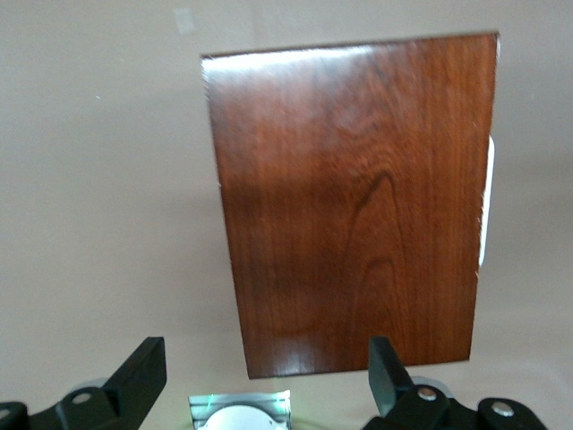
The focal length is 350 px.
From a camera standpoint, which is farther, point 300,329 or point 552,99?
point 552,99

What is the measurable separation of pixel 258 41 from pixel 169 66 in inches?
5.14

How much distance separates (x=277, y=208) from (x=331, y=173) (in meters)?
0.06

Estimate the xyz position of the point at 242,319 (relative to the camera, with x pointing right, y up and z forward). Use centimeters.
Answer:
(-5.1, -10.9, 37.6)

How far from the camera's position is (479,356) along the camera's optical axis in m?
0.64

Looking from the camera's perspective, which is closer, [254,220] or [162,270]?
[254,220]

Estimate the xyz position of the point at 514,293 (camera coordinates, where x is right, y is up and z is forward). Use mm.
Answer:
(395, -131, 604)

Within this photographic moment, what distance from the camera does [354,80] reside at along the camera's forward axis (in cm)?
30.3

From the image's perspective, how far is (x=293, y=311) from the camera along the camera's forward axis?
0.37 metres

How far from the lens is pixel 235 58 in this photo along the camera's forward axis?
29.7 centimetres

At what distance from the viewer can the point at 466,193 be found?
13.21 inches

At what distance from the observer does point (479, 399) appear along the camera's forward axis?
67.1cm

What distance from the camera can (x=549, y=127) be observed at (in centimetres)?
52.1

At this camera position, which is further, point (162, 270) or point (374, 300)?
point (162, 270)

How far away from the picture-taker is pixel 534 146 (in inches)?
20.83

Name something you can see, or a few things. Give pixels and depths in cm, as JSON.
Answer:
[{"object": "handle", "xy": [485, 206], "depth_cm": 34.2}]

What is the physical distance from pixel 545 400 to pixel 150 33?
3.101 feet

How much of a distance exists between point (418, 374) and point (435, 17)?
599mm
